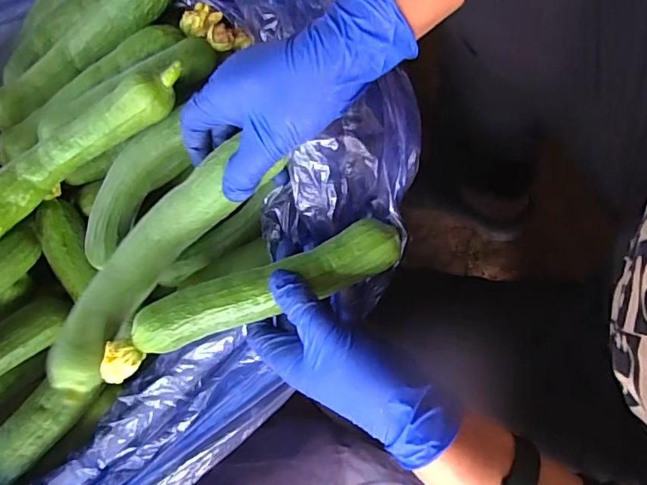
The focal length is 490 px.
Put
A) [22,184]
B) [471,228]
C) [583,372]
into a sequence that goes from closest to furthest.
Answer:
[22,184] → [583,372] → [471,228]

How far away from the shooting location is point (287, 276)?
0.326 meters

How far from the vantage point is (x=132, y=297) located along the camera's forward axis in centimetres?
35.4

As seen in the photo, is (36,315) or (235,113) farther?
(36,315)

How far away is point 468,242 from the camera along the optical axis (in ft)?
2.495

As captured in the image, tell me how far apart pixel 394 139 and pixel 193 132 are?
14.1 centimetres

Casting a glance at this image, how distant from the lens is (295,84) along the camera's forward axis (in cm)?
28.7

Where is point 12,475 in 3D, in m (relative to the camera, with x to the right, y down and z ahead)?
(-0.254, 0.190, 0.380)

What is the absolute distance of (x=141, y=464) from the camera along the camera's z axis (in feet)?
1.226

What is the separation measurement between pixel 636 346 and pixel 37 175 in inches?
16.48

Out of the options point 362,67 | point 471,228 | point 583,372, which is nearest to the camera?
point 362,67

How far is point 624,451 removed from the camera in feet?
1.239

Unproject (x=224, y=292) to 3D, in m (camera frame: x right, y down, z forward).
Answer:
(-0.068, 0.035, 0.332)

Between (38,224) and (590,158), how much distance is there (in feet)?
1.601

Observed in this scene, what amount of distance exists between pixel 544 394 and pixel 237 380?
250 mm

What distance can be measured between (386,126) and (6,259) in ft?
1.014

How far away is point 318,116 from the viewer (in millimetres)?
294

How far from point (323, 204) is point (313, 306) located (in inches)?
3.03

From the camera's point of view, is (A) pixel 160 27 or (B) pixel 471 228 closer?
(A) pixel 160 27

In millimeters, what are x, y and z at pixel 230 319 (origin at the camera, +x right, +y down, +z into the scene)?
(-65, 54, 335)

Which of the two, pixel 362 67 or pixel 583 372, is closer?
pixel 362 67

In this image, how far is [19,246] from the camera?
1.230 ft

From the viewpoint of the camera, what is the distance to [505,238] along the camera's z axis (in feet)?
2.441
